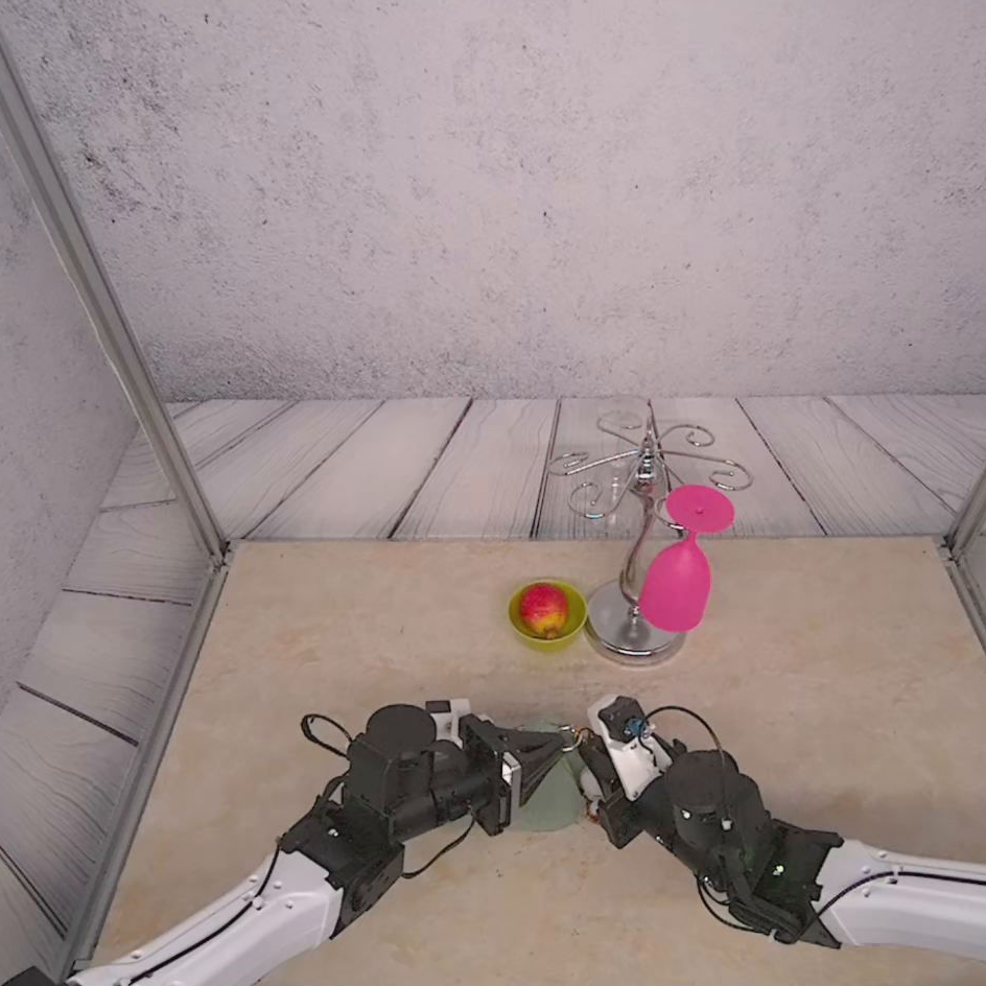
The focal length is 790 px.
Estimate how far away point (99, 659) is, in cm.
96.7
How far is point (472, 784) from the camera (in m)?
0.70
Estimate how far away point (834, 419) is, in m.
1.11
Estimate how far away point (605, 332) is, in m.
1.01
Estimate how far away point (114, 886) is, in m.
0.90
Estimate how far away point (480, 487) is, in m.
1.19
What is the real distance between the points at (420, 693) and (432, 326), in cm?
47.6
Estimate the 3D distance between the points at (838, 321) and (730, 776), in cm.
66.1
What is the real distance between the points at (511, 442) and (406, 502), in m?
0.20
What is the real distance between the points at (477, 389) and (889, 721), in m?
0.70
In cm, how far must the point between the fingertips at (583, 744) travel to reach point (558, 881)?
19.2
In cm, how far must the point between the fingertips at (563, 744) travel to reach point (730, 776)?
20.8
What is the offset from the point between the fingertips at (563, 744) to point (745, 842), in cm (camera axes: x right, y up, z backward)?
13.6, -4.4, 17.3
